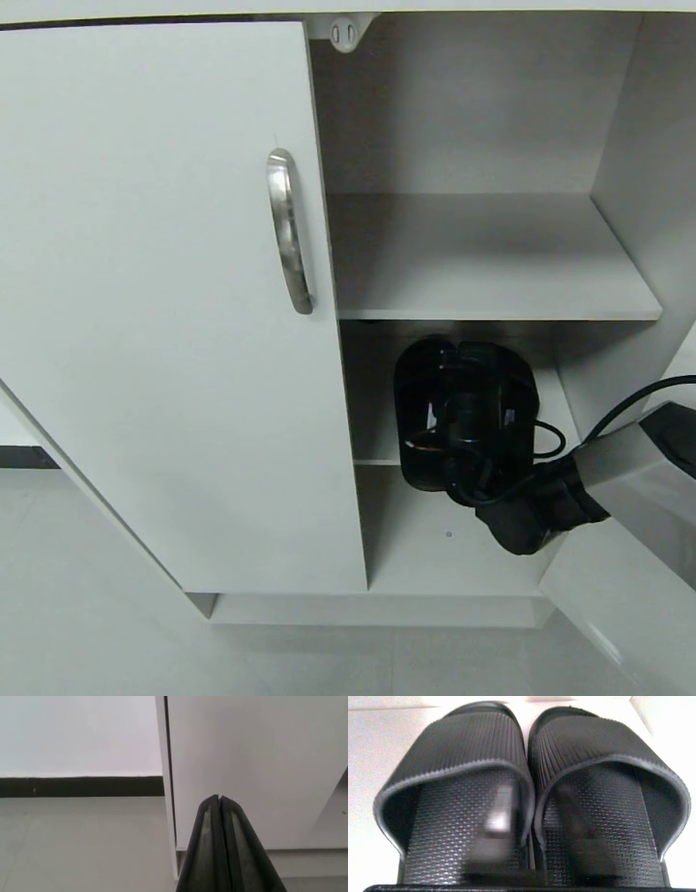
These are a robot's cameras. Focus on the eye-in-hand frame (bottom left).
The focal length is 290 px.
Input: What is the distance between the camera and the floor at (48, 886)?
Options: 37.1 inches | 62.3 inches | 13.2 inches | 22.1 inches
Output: 22.1 inches
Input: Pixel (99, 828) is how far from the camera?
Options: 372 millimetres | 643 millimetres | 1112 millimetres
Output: 643 millimetres
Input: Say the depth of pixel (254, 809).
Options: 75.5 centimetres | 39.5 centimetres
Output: 39.5 centimetres
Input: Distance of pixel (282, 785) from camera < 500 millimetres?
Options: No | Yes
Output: Yes
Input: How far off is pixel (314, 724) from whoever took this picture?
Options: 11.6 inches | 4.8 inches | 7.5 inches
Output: 11.6 inches
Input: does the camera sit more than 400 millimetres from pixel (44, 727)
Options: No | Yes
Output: Yes
